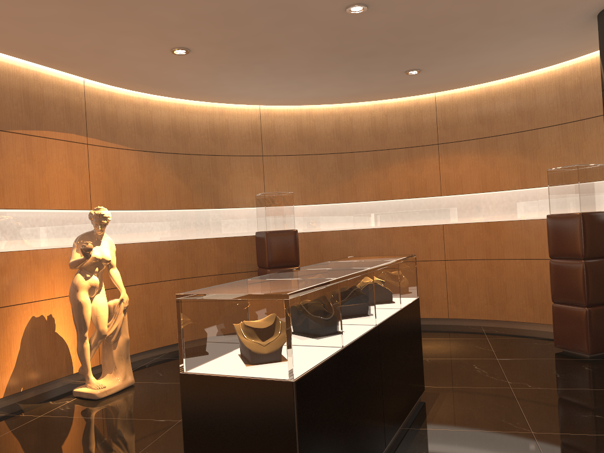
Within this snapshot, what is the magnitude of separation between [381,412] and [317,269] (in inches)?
39.2

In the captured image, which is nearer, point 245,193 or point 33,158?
point 33,158

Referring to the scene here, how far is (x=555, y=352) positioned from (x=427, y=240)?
2399mm

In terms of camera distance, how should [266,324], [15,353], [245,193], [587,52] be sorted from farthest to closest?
1. [245,193]
2. [587,52]
3. [15,353]
4. [266,324]

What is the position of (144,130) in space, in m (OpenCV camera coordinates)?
(-2.00, -1.22, 6.62)

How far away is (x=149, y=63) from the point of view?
17.8ft

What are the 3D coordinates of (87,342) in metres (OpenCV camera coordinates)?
(-2.09, 1.13, 5.08)

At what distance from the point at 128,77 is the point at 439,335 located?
4955mm

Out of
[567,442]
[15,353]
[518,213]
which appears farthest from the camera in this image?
[518,213]

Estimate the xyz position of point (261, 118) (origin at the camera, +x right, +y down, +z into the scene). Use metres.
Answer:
(-0.60, -1.57, 7.62)

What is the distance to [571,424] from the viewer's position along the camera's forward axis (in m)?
3.72

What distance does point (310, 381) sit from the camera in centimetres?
237

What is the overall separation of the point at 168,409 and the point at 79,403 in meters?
0.98

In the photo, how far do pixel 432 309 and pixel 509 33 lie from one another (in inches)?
154

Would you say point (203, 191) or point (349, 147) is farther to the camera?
point (349, 147)

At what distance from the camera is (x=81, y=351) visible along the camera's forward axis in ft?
16.6

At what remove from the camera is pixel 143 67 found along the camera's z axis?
18.2ft

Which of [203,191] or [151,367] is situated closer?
[151,367]

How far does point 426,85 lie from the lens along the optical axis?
6.95 metres

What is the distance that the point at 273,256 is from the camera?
6.74 metres

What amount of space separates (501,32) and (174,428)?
469 centimetres

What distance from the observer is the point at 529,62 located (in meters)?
6.18

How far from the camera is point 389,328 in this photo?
3.60m
